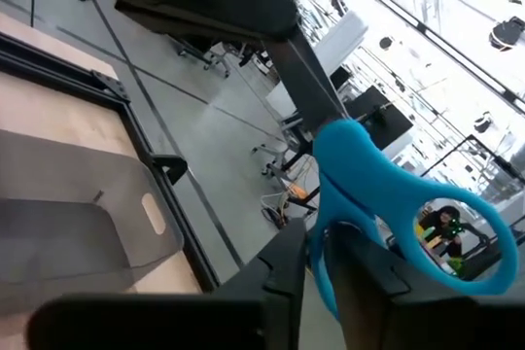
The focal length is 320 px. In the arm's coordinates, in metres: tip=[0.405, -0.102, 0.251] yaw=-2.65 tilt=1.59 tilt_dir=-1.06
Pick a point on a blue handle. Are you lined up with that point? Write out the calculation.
Blue handle: pixel (368, 189)
Spot straight below the gripper: (313, 234)
Gap right in the image ~ -0.003 m
Gap up in the image ~ -0.008 m (measured parallel to the ground, though from here the point appears above the landing spot)
Image right, in the arm's axes = (cos(yaw), sin(yaw)) = (cos(-2.65), sin(-2.65)) = (-0.882, -0.472)
Image up, in the arm's axes = (-sin(yaw), cos(yaw)) = (0.472, -0.882)
Move = gap right * image right + gap up * image up = -0.003 * (-0.882, -0.472) + (-0.008) * (0.472, -0.882) = (-0.001, 0.008) m
Target = tip + move = (0.405, -0.102) + (-0.001, 0.008) = (0.404, -0.094) m
Distance to move = sqrt((-0.001)**2 + 0.008**2) = 0.008 m
Lined up (within 0.02 m)? 0.008 < 0.02, so yes
